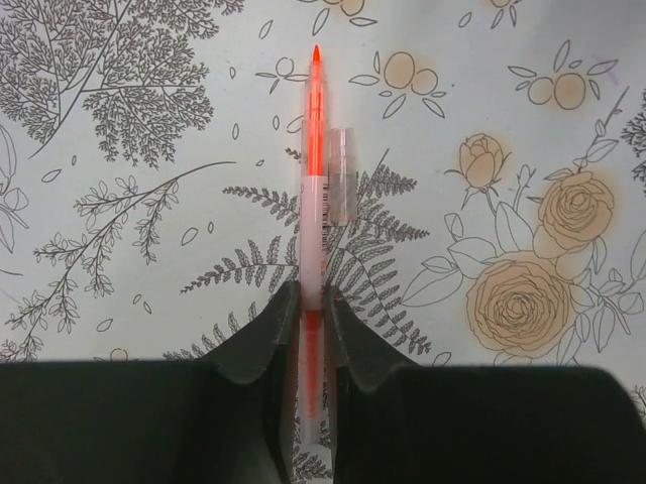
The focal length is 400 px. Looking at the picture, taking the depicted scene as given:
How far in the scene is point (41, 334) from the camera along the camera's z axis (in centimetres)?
16.2

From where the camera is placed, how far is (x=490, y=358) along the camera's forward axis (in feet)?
0.50

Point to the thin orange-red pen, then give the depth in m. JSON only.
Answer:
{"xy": [314, 151], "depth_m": 0.139}

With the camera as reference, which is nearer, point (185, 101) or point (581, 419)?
point (581, 419)

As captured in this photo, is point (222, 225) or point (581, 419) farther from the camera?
point (222, 225)

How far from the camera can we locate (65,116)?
0.494ft

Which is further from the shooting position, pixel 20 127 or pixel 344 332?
pixel 20 127

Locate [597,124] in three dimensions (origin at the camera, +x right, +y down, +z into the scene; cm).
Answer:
(10.1, -4.4, 14.1)

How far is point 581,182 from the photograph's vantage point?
0.14 meters

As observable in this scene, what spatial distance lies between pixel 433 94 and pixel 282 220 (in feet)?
0.24

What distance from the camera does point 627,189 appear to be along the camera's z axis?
143 millimetres

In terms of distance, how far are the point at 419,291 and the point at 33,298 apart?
0.15 metres

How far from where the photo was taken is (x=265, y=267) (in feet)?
0.50

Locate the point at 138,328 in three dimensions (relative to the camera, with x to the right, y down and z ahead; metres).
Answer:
(-0.071, 0.033, 0.159)

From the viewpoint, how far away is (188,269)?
0.509ft

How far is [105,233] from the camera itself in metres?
0.15

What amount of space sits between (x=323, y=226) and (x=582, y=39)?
0.11m

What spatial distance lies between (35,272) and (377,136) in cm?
14.6
